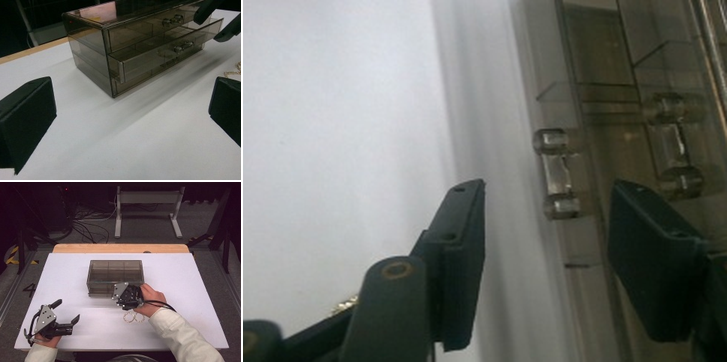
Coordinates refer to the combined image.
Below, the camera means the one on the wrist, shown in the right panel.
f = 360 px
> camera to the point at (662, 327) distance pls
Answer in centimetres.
I'd say 6.7 cm.
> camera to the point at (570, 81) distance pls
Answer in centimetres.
I'd say 17.3 cm.
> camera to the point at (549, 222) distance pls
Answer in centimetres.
I'd say 19.1 cm.
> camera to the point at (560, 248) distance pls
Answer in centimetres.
I'd say 19.0 cm.
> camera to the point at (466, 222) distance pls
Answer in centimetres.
I'd say 7.8 cm.
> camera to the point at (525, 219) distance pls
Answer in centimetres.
I'd say 18.7 cm.
